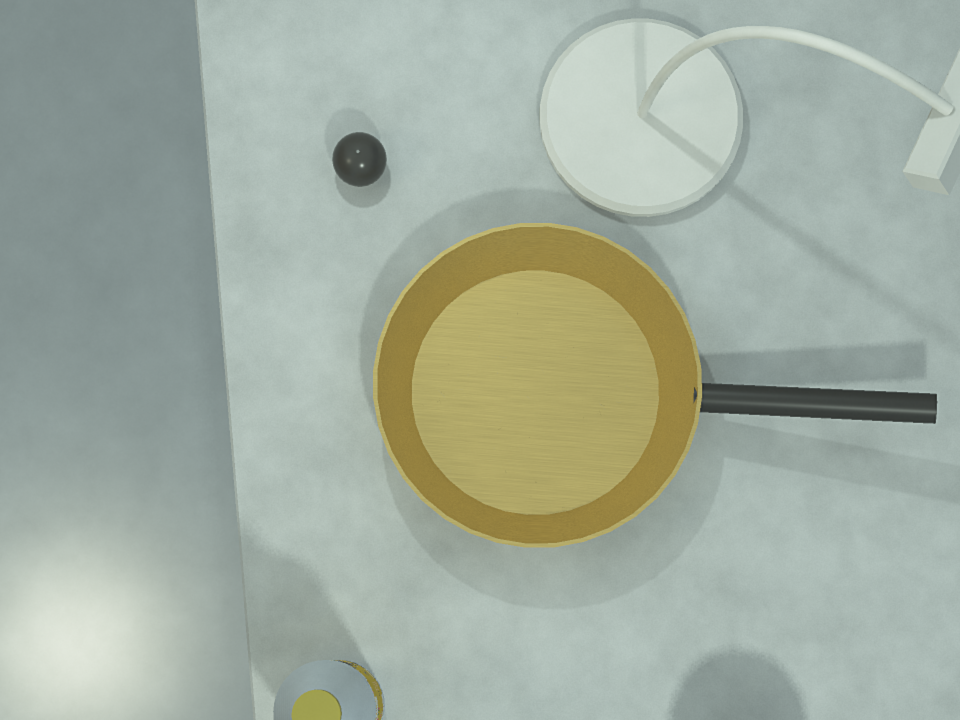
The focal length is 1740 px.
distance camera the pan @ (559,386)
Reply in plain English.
Estimated at 130 centimetres.

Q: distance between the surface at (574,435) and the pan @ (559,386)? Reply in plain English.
Close to 4 centimetres.

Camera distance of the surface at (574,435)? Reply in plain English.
Somewhere near 130 centimetres.

